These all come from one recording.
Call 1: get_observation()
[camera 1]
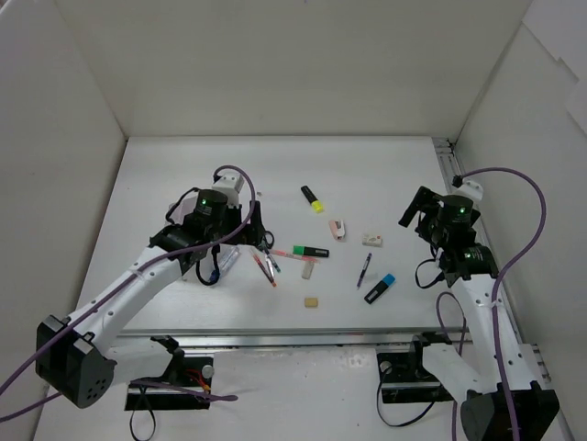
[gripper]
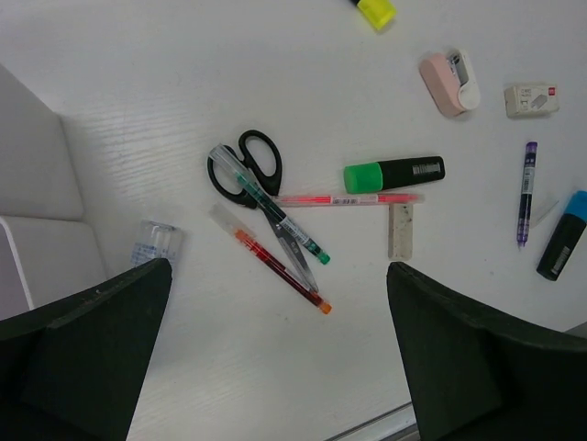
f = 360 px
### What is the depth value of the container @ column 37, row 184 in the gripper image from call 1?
approximately 20.6 cm

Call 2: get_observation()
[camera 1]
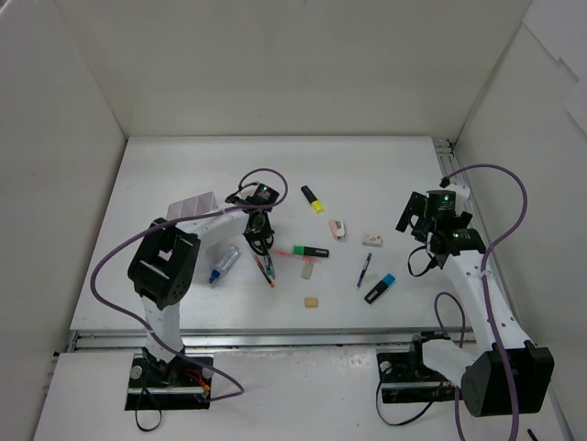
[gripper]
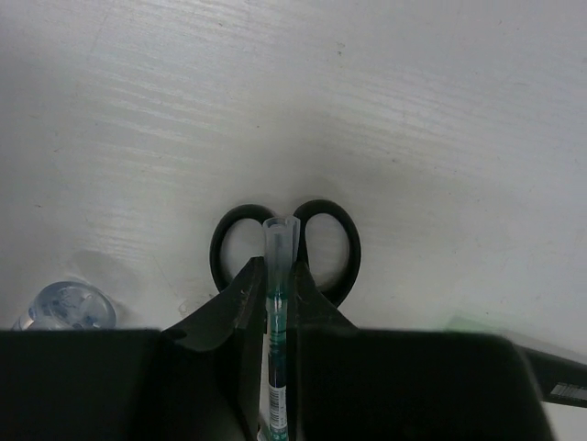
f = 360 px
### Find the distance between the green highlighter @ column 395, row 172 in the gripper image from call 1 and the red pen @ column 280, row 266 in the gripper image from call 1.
approximately 13.7 cm

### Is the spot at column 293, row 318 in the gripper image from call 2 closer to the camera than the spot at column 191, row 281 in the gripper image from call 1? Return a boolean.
true

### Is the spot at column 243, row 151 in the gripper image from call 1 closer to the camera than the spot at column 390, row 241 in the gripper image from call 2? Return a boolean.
false

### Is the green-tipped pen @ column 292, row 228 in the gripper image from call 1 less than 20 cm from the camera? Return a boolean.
false

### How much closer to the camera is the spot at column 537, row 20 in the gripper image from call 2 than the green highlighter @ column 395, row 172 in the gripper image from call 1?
20.3 cm

